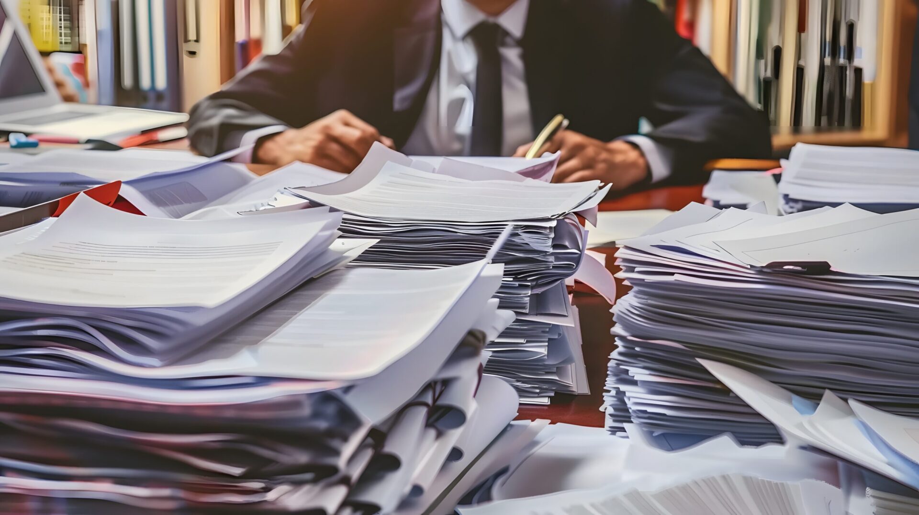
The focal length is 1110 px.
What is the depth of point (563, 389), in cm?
74.2
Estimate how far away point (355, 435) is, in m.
0.494
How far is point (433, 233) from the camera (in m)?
0.750
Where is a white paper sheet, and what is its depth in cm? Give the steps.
Position in the image: (444, 195)
Endpoints: (298, 192), (590, 198)
Span in the image = sqrt((590 - 298)^2 + (198 - 192)^2) = 292 px
Actual span: about 22.2 cm
Distance from the camera = focal length * actual span / span in the image = 1110 * 22.2 / 292 = 84.4 cm
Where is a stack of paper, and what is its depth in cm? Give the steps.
Position in the image: (469, 234)
Endpoints: (364, 162), (579, 333)
Span in the image = sqrt((579 - 364)^2 + (333 - 162)^2) = 275 px
Actual span: about 19.0 cm
Distance from the camera = focal length * actual span / span in the image = 1110 * 19.0 / 275 = 76.7 cm
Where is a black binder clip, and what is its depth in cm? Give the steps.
Position in the image: (797, 268)
Endpoints: (754, 267), (831, 269)
Span in the image = sqrt((831 - 754)^2 + (269 - 267)^2) = 77 px
Actual span: about 4.5 cm
Distance from the camera = focal length * actual span / span in the image = 1110 * 4.5 / 77 = 64.9 cm
